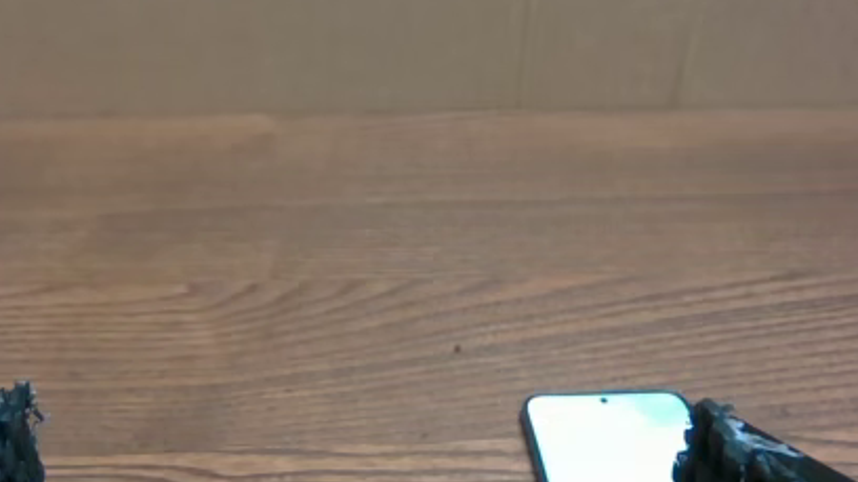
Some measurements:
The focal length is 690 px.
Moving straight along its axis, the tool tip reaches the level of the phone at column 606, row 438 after 148 millimetres.
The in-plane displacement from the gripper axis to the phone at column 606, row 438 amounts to 103 millimetres right and 149 millimetres down.
